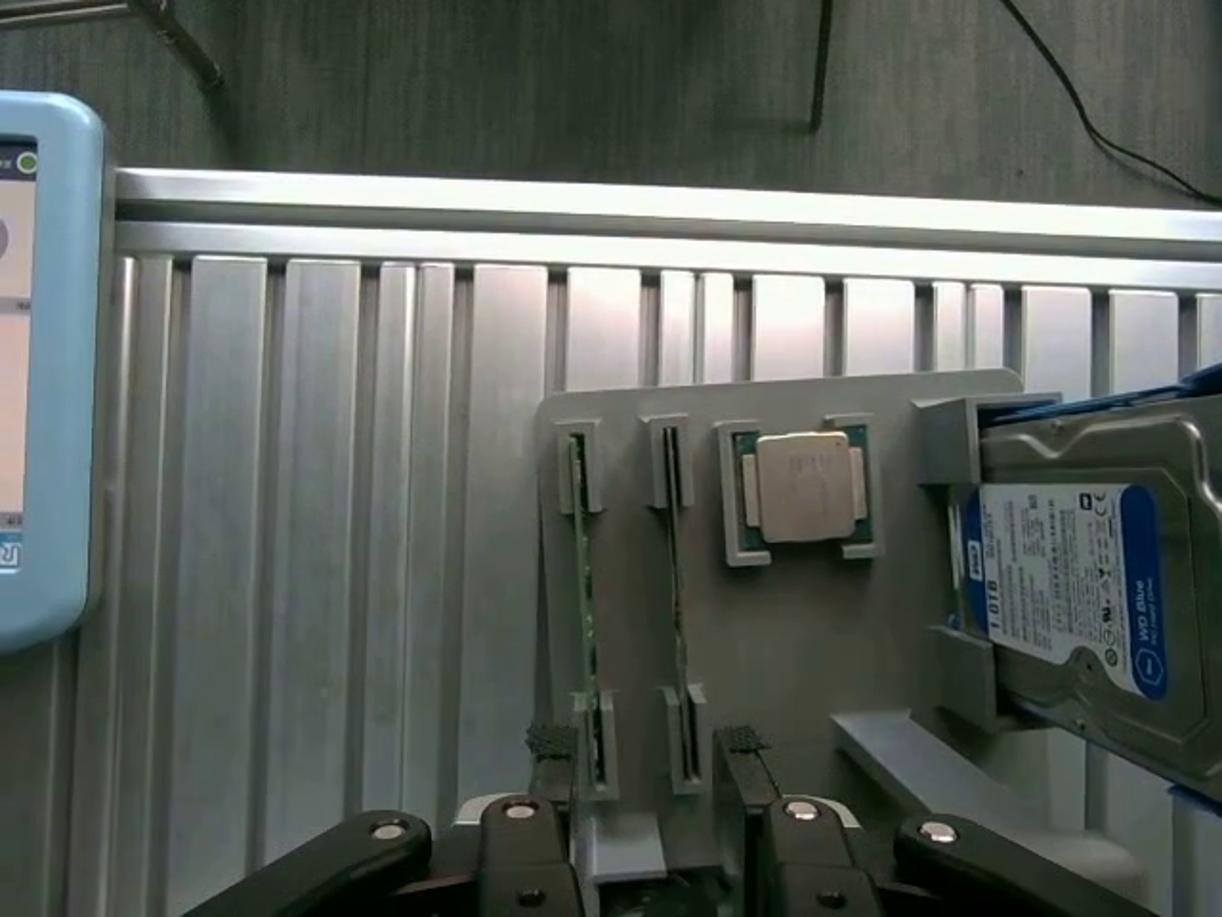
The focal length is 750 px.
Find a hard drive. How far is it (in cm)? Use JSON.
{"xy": [1093, 520], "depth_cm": 22.3}
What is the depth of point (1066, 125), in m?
1.23
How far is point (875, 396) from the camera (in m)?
0.32
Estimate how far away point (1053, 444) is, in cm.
23.9
